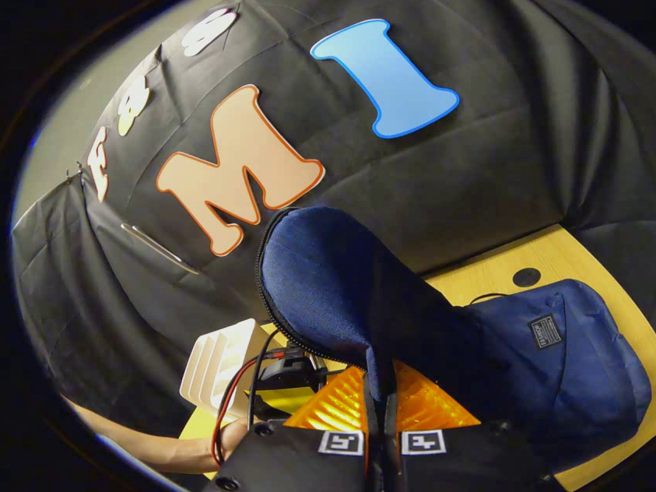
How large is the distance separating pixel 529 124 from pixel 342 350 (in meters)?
0.477

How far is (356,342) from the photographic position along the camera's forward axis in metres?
0.106

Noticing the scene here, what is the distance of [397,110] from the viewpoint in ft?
1.132

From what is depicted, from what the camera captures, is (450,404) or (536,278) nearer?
(450,404)

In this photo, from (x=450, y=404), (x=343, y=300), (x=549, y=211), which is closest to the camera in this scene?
(x=450, y=404)

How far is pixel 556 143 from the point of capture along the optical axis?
27.1cm

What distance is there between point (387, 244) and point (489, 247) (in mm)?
222

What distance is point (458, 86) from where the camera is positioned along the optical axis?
11.28 inches

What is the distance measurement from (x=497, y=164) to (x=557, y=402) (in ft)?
1.386

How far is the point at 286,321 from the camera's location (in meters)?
0.120

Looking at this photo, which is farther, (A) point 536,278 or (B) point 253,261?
(B) point 253,261

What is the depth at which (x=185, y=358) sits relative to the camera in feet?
2.851

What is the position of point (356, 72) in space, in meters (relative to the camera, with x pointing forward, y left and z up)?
(0.329, -0.025, 0.338)

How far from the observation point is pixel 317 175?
45.7cm

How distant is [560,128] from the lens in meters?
0.249

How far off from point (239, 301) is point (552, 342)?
2.399ft

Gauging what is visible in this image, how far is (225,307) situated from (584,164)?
1.005 m

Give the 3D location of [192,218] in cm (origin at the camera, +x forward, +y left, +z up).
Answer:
(55.4, 34.3, 8.0)

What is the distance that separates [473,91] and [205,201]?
59.4 centimetres

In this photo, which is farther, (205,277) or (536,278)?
(205,277)

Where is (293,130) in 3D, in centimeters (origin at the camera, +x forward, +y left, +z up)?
(42.2, 7.5, 24.4)

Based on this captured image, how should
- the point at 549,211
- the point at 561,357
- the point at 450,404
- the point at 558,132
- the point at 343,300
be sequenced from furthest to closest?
the point at 549,211
the point at 558,132
the point at 561,357
the point at 343,300
the point at 450,404

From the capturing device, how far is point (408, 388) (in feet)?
0.313
